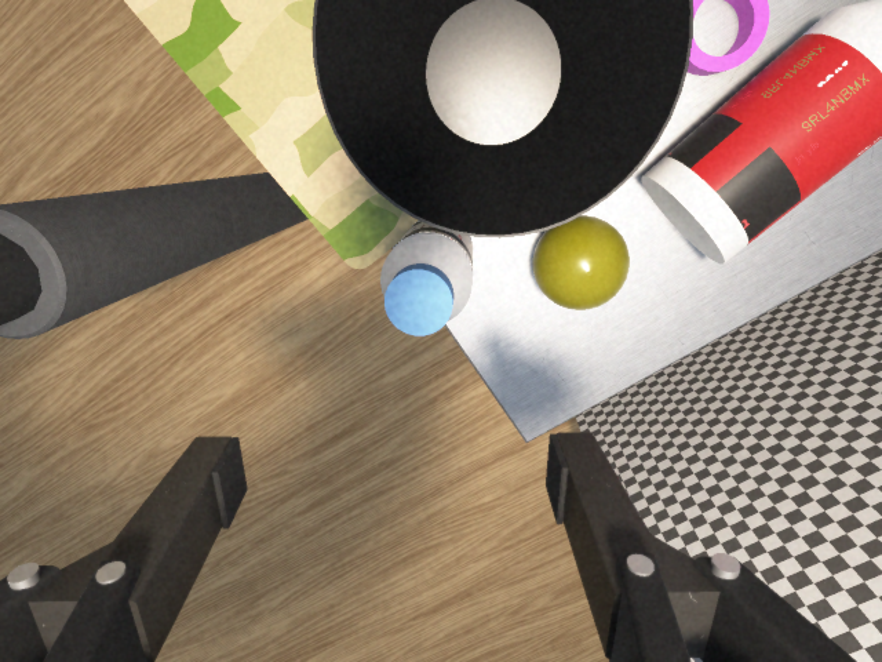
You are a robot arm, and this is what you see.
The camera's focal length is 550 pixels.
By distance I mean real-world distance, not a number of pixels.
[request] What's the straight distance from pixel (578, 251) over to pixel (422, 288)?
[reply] 11.1 centimeters
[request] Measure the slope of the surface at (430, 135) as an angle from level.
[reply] 64 deg
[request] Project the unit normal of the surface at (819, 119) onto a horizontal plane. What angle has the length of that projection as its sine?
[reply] 9 deg
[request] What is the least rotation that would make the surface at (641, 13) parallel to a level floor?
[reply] 65 deg
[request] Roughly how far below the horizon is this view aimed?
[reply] 71 deg
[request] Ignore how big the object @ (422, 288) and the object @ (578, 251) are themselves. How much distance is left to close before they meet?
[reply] 3.6 centimeters
